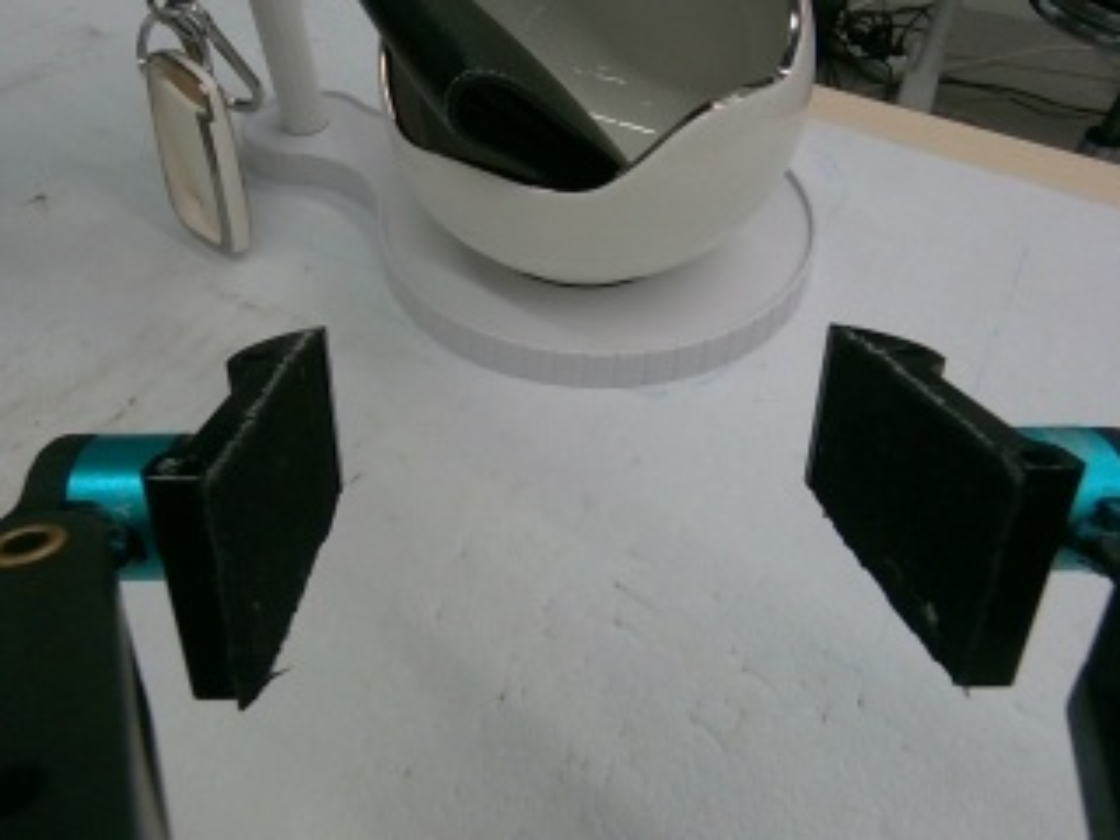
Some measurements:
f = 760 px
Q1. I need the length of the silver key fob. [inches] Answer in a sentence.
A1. Based on the photo, the length of the silver key fob is estimated at 2.6 inches.

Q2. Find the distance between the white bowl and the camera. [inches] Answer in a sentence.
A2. The camera is separated from the white bowl by 11.1 inches.

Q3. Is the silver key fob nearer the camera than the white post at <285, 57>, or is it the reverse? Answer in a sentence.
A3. Weighing the silver key fob against the white post at <285, 57> for camera distance, the nearer is the silver key fob.

